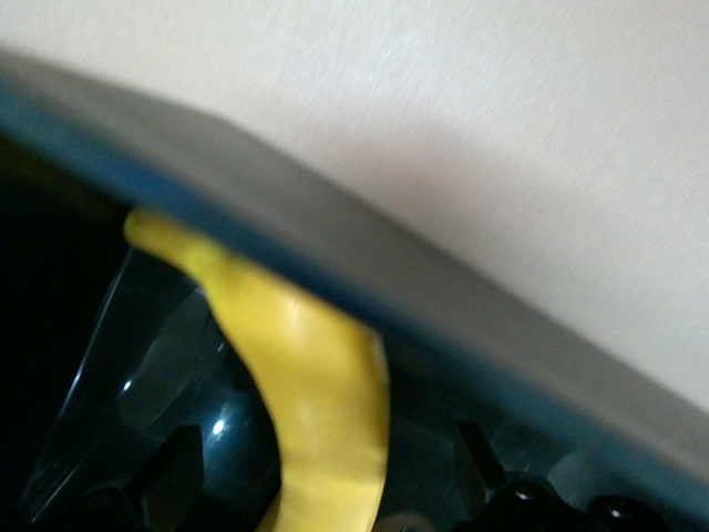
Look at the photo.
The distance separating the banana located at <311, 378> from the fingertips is 51 millimetres.
